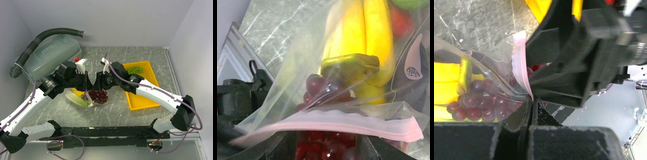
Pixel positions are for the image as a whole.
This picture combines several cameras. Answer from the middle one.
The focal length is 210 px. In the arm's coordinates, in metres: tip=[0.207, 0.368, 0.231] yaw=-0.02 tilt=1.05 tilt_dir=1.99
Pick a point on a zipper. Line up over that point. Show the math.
Zipper: at (334, 125)
Where the gripper would land: (414, 116)
Offset right in the image ~ 0.025 m (measured parallel to the ground, though from here the point appears left of the landing spot)
Offset up in the image ~ 0.003 m
Image right, in the arm's axes = (cos(yaw), sin(yaw)) = (cos(-0.02), sin(-0.02)) = (1.000, -0.020)
Image up, in the arm's axes = (-sin(yaw), cos(yaw)) = (0.020, 1.000)
Move = offset right * image right + offset up * image up = 0.025 * (1.000, -0.020) + 0.003 * (0.020, 1.000) = (0.025, 0.003) m
New position = tip + move = (0.207, 0.368) + (0.025, 0.003) = (0.232, 0.371) m
Length of the move = sqrt(0.025**2 + 0.003**2) = 0.025 m
Lined up already (within 0.02 m)? 0.025 >= 0.02, so no
